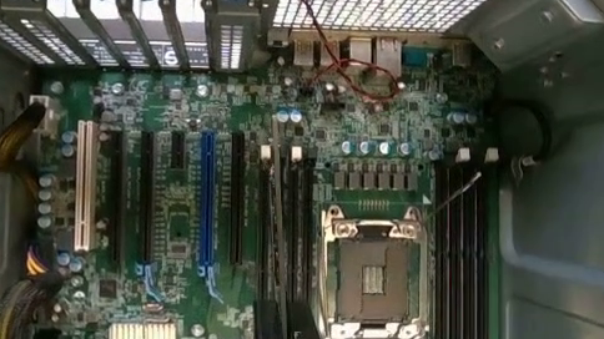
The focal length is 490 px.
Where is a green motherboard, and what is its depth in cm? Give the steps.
Position in the image: (171, 271)
Edge pixels: (39, 232), (433, 203)
Size in the image = √((433 − 39)² + (232 − 203)²) = 395 px
Actual size ≈ 27.3 cm
Distance = focal length × actual size / size in the image = 490 × 27.3 / 395 = 33.9 cm
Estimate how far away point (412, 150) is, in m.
0.34
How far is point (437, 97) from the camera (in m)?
0.35
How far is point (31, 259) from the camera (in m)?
0.30
